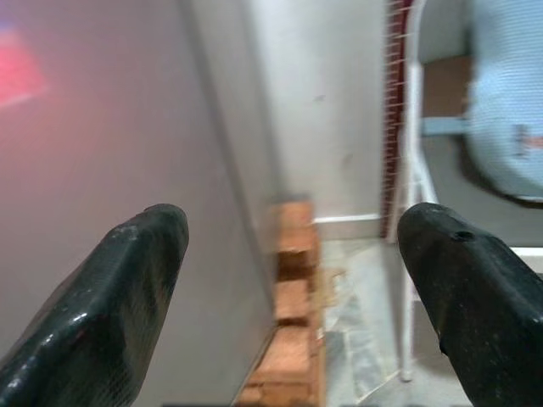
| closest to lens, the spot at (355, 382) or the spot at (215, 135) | spot at (215, 135) |
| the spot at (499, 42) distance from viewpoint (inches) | 22.7 |
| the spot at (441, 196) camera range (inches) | 25.7 |
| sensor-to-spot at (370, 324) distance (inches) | 35.8 |
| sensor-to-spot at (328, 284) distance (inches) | 40.4 |
